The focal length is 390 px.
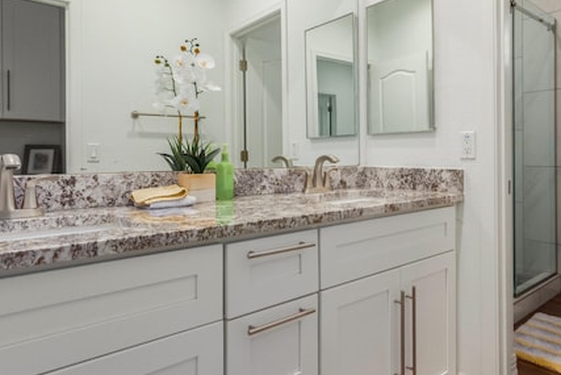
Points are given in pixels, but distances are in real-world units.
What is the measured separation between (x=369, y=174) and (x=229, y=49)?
3.03ft

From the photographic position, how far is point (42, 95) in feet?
4.22

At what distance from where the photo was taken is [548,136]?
8.37ft

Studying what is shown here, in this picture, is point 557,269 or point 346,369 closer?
point 346,369

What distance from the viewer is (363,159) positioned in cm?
203

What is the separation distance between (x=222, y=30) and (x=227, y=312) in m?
1.14

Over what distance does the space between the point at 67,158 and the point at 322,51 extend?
48.5 inches

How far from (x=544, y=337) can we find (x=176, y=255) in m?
2.15

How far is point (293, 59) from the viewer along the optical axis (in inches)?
72.7

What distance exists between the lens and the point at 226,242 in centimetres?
97

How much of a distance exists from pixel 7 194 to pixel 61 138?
0.75ft

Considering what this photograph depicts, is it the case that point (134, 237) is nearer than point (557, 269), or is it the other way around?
point (134, 237)

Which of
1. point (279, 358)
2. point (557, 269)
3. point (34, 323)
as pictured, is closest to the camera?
point (34, 323)

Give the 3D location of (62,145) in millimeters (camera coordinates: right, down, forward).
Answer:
(-686, -140, 1320)

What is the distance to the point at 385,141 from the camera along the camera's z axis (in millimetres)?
1929

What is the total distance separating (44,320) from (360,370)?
2.98 feet

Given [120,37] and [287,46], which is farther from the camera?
[287,46]

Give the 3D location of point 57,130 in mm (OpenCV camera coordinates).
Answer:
(-698, -184, 1310)

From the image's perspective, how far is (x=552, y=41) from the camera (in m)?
2.54

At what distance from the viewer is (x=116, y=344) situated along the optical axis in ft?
2.73

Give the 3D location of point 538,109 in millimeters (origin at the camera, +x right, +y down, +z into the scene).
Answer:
(1769, -530, 2433)

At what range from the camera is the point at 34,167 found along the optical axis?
4.20 feet

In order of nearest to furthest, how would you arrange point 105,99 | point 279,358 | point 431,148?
point 279,358
point 105,99
point 431,148
